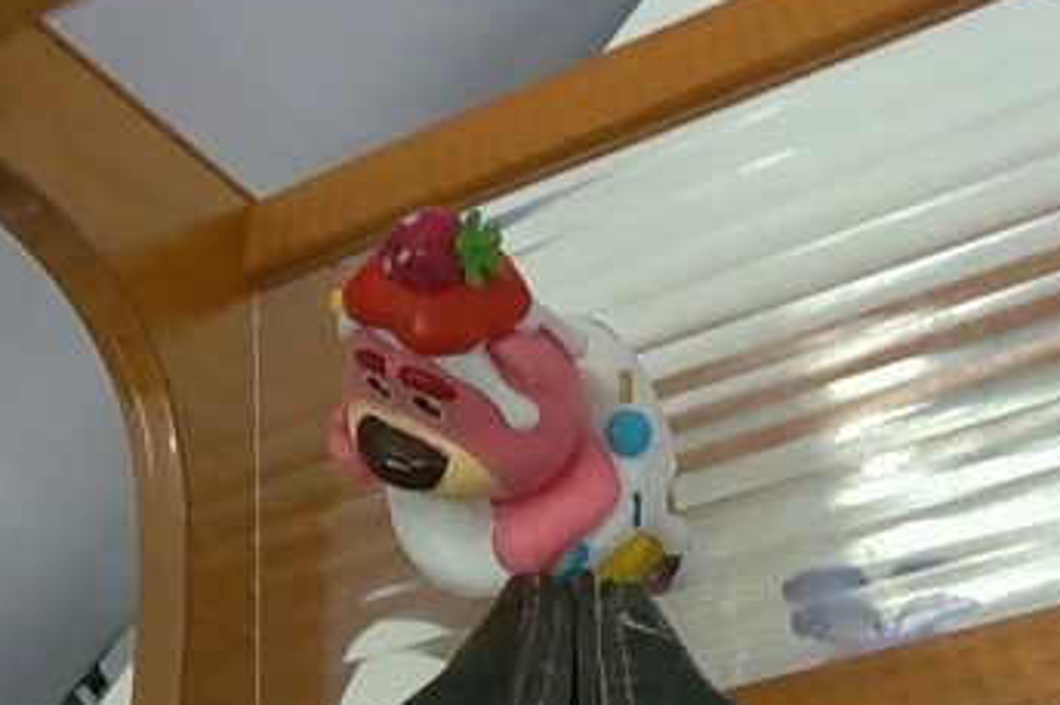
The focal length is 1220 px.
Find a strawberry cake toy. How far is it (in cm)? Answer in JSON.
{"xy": [509, 426], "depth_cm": 13.7}
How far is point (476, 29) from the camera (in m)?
0.460
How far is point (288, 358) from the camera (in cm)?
24.1
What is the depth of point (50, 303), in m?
0.395
